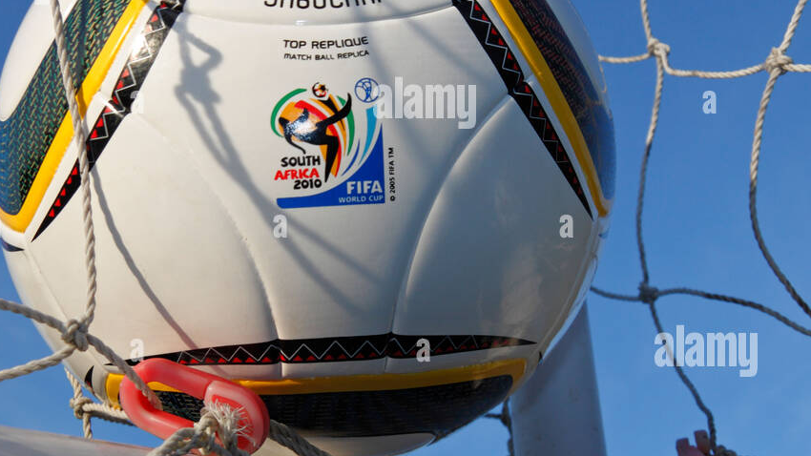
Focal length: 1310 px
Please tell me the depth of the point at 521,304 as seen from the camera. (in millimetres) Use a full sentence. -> From where the picture was taken, the point at 521,304 is about 486 millimetres away.
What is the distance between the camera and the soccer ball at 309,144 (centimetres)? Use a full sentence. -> The soccer ball at 309,144 appears at a camera distance of 44.3 centimetres.
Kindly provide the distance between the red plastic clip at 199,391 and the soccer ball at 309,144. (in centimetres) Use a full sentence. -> distance from the red plastic clip at 199,391 to the soccer ball at 309,144 is roughly 9.4 centimetres
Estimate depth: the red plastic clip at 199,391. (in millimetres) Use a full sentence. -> The camera is separated from the red plastic clip at 199,391 by 454 millimetres.
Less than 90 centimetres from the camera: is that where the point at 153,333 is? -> Yes
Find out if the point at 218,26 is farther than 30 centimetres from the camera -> Yes
